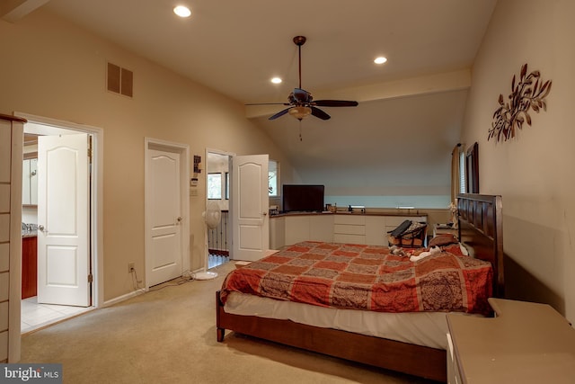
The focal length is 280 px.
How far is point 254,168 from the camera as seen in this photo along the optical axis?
17.5 ft

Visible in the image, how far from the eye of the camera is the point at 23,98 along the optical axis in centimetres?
260

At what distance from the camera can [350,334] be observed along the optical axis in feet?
6.76

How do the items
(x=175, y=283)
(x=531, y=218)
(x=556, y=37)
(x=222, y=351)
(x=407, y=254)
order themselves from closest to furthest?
1. (x=556, y=37)
2. (x=531, y=218)
3. (x=222, y=351)
4. (x=407, y=254)
5. (x=175, y=283)

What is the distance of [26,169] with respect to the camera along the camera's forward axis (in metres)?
4.41

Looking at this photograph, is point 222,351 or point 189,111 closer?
point 222,351

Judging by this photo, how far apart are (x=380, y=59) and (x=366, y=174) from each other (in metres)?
3.48

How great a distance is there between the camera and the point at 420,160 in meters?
6.09

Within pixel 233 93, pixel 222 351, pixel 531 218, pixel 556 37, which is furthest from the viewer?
pixel 233 93

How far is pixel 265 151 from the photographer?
6.45 m

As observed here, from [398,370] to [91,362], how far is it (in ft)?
7.64

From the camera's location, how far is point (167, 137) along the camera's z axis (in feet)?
13.4

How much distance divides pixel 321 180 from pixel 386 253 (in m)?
4.40

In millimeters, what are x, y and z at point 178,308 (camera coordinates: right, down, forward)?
(-1263, 1341, 3258)

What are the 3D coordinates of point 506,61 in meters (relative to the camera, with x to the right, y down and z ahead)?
(1.89, -1.12, 2.43)

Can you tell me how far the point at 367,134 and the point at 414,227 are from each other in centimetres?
209

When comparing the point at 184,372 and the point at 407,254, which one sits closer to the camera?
the point at 184,372

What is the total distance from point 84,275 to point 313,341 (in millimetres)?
2720

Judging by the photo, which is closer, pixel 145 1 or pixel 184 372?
pixel 184 372

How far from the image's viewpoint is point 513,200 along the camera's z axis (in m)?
2.29

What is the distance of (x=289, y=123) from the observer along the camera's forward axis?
5.99m

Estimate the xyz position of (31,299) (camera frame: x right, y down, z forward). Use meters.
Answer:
(-3.21, 1.35, 3.53)

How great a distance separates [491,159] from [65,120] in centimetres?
443
